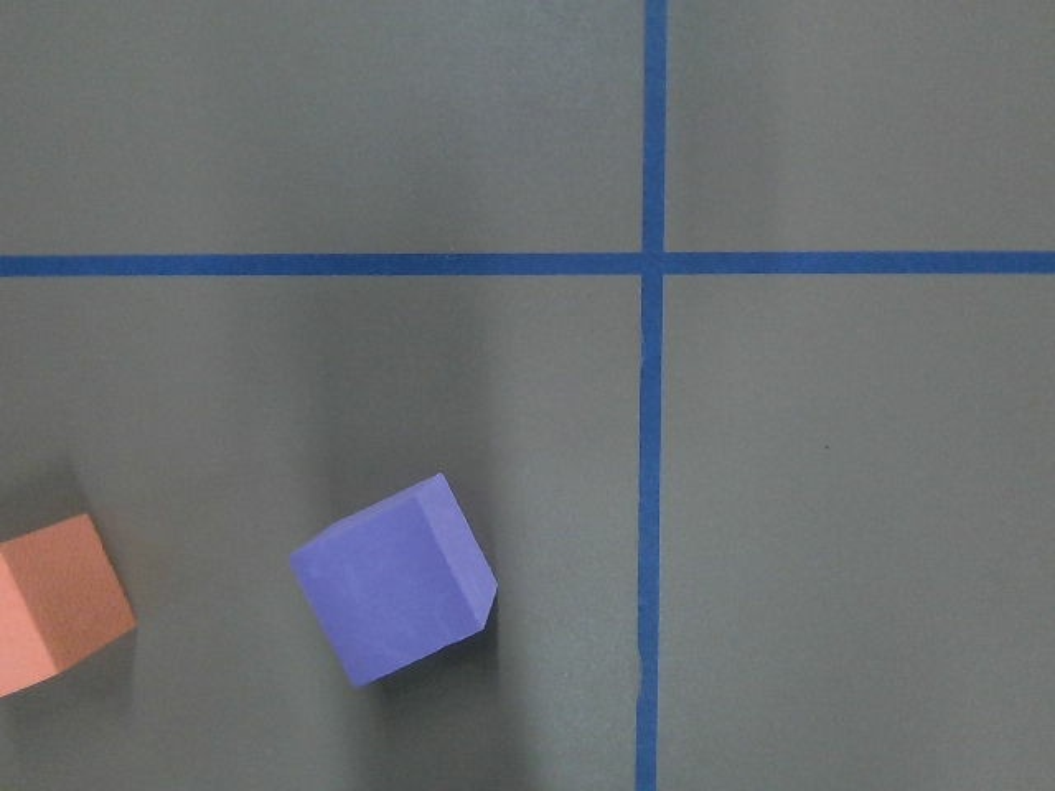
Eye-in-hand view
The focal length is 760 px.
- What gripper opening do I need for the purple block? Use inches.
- Probably around 3.0 inches.
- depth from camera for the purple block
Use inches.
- The depth is 12.1 inches.
